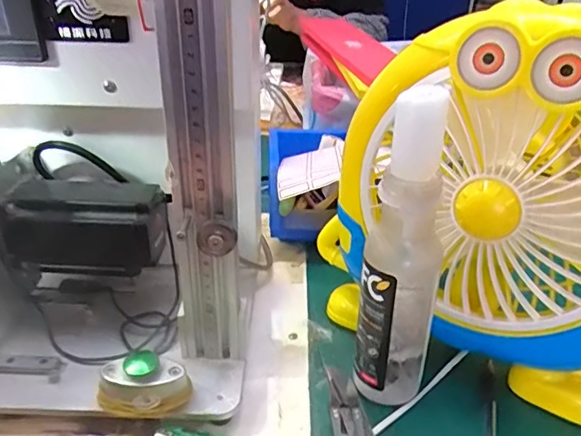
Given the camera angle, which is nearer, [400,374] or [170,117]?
[170,117]

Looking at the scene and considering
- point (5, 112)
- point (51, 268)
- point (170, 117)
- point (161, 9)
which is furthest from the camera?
point (51, 268)

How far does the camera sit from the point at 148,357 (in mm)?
363

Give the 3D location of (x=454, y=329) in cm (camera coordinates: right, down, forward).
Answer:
(12.1, 8.3, 38.8)

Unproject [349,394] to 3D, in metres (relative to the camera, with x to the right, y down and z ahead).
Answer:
(0.045, 0.134, 0.399)

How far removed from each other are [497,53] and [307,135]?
0.392 meters

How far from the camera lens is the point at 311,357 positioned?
0.437 metres

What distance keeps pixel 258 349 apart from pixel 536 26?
1.017ft

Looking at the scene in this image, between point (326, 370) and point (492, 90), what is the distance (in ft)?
0.803

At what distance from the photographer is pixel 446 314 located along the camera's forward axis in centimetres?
38.2

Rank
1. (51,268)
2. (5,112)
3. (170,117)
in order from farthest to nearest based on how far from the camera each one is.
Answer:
(51,268) → (5,112) → (170,117)

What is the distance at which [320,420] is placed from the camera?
38.0 centimetres

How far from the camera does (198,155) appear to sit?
318 mm

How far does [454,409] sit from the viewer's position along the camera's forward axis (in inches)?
15.43

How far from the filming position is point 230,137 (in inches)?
12.74

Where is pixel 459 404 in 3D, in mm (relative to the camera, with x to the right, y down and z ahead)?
(128, 141, 397)

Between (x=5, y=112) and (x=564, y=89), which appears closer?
(x=564, y=89)

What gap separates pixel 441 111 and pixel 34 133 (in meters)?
0.338

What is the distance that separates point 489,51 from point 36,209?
1.130 feet

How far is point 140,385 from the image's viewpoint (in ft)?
1.152

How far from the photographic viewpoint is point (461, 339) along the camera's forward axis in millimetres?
392

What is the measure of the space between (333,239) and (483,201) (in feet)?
0.505
